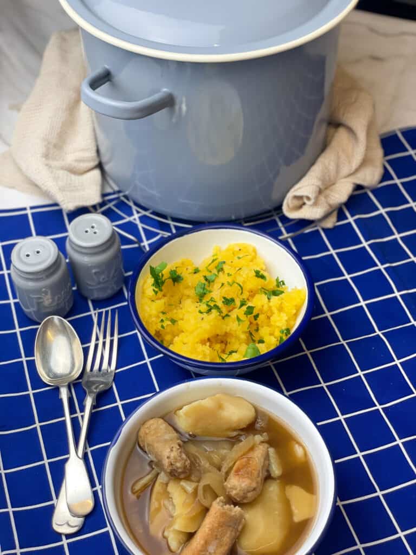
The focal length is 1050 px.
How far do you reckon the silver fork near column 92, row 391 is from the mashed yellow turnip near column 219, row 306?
About 12 centimetres
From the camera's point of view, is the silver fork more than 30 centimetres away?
Yes
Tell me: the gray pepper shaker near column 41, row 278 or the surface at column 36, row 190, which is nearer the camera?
The gray pepper shaker near column 41, row 278
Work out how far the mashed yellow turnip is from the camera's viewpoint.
About 80 centimetres
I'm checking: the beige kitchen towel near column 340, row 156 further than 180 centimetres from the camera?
No
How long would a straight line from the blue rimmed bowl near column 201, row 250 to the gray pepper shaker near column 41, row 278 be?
About 14 centimetres
